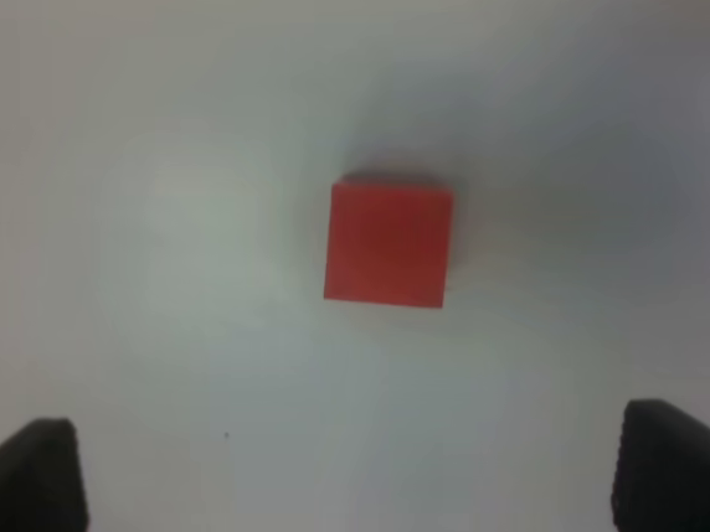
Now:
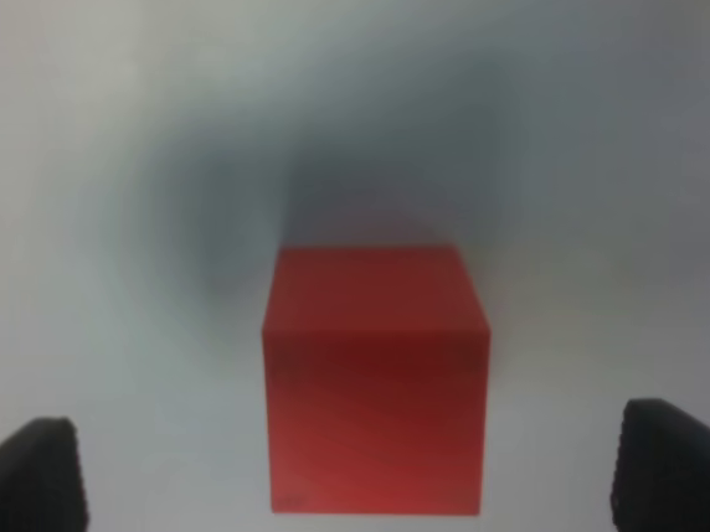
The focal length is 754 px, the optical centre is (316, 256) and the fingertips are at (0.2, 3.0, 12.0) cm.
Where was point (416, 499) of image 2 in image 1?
[404, 294]
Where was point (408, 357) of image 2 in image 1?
[404, 208]
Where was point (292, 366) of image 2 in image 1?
[345, 207]
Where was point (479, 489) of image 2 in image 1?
[442, 290]
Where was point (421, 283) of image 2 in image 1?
[415, 187]
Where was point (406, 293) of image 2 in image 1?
[405, 188]
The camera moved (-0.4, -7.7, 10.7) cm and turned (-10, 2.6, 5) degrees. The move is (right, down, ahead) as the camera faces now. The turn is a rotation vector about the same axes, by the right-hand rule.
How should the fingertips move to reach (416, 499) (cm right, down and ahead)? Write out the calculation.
In image 1: (404, 294)
Lens distortion: small
Without the rotation = (404, 294) rotated by (10, -2.6, -5) degrees = (367, 156)
Parallax in y = 156 - 499 = -343 px
Pixels from centre = 156 - 256 = -100 px
Depth = (focal length * move down - pixels from centre * move ahead) / parallax = (754 * (-7.7) - (-100) * 10.7) / (-343) = (-5805.8 - (-1070)) / (-343) = -4735.8 / (-343) = 13.8 cm
Right of the camera = (x - centre x) * depth / focal length = (416 - 316) * 13.8 / 754 = 1.8 cm
Down from the camera = (y - centre y) * depth / focal length = (499 - 256) * 13.8 / 754 = 4.4 cm
From the fingertips = (right, down, depth) - fingertips = (1.8, 4.4, 13.8) - (0.2, 3.0, 12.0) = (1.6, 1.4, 1.8) cm
Between the fingers? no
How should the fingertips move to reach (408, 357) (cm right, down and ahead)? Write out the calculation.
In image 1: (404, 208)
Lens distortion: small
Without the rotation = (404, 208) rotated by (10, -2.6, -5) degrees = (361, 67)
Parallax in y = 67 - 357 = -290 px
Pixels from centre = 67 - 256 = -189 px
Depth = (focal length * move down - pixels from centre * move ahead) / parallax = (754 * (-7.7) - (-189) * 10.7) / (-290) = (-5805.8 - (-2022.3)) / (-290) = -3783.5 / (-290) = 13.0 cm
Right of the camera = (x - centre x) * depth / focal length = (408 - 316) * 13.0 / 754 = 1.6 cm
Down from the camera = (y - centre y) * depth / focal length = (357 - 256) * 13.0 / 754 = 1.7 cm
From the fingertips = (right, down, depth) - fingertips = (1.6, 1.7, 13.0) - (0.2, 3.0, 12.0) = (1.4, -1.3, 1.0) cm
Between the fingers? maybe
